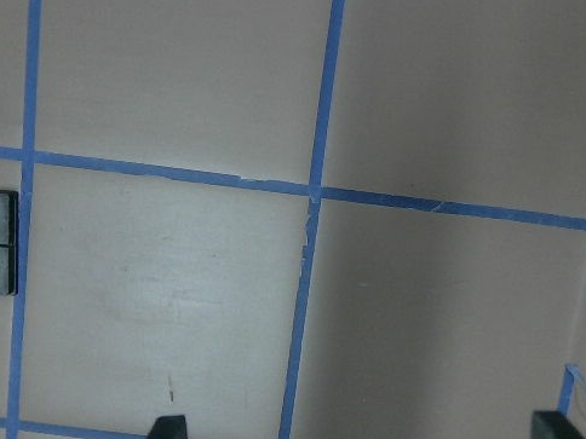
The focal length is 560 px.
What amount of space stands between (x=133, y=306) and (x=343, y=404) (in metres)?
0.20

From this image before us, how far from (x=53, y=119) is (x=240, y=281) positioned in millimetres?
200

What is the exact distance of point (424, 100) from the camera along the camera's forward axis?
448 mm

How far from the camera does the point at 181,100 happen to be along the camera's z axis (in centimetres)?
45.5

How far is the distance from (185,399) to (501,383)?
0.880ft

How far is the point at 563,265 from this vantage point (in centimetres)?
45.6

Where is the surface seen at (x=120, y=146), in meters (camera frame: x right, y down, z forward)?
(-0.140, -0.059, 0.460)

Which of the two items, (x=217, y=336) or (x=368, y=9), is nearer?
(x=368, y=9)

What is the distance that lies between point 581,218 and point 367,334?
0.20 meters

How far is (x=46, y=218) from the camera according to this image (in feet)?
1.53

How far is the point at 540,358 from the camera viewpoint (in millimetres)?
465

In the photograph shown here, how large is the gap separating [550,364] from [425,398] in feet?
0.36

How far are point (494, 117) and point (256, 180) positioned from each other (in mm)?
200

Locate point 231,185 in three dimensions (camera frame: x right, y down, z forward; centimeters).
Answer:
(-5.0, -2.8, 46.0)

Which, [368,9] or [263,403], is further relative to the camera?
[263,403]

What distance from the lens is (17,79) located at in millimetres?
458

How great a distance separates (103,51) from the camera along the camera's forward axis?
17.85 inches

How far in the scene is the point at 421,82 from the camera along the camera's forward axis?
44.7 centimetres

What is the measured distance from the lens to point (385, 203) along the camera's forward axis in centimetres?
45.7

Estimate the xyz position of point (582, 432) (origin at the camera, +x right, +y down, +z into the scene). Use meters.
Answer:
(0.249, 0.183, 0.470)
